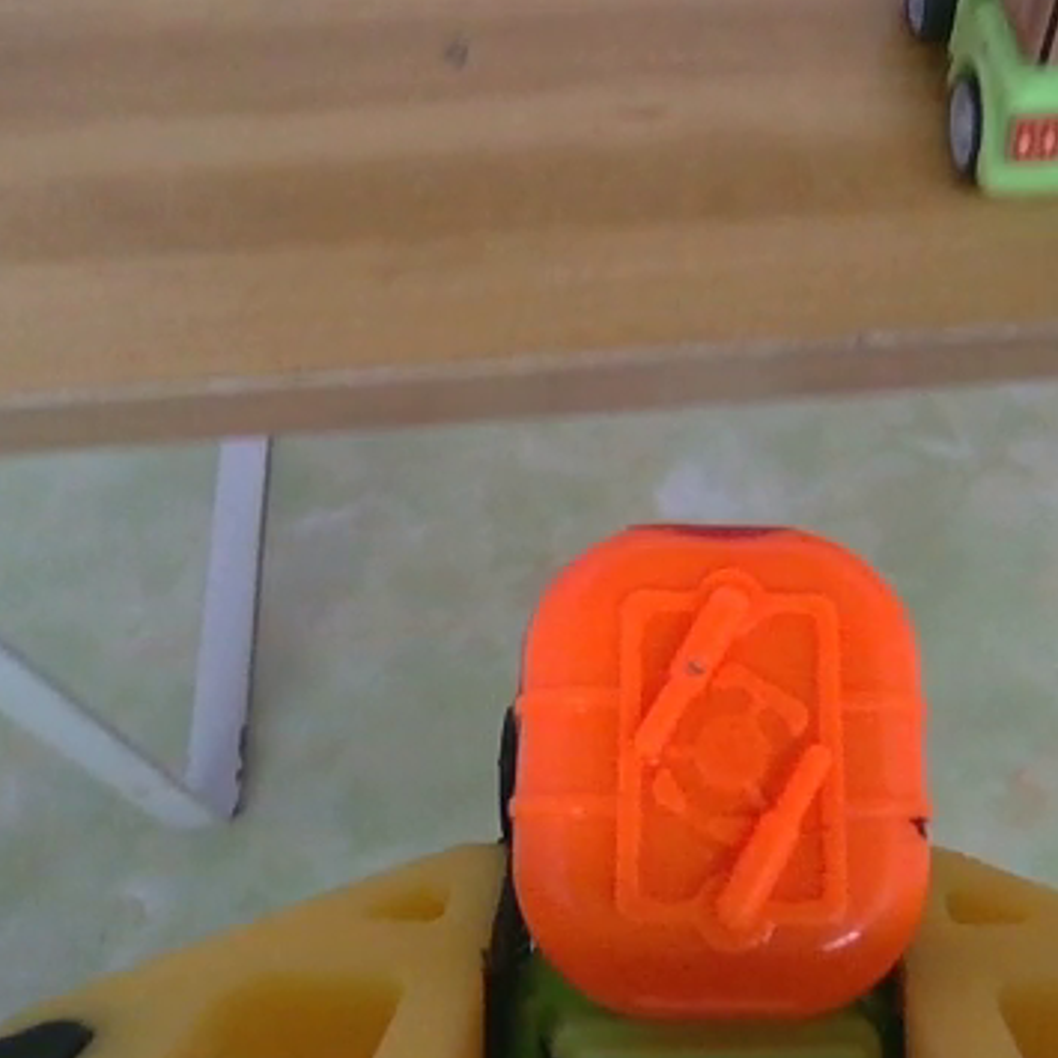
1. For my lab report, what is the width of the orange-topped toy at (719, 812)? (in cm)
2.4 centimeters
